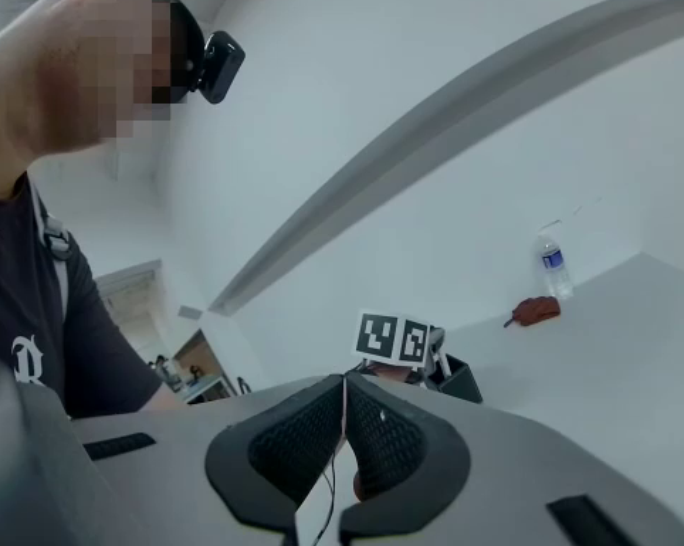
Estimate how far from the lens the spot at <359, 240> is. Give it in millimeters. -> 836 millimeters
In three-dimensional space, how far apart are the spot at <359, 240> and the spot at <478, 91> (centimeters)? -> 65.5 centimeters
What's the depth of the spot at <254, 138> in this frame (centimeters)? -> 76.4 centimeters
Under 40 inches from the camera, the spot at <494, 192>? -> yes
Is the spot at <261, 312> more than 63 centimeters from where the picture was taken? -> yes
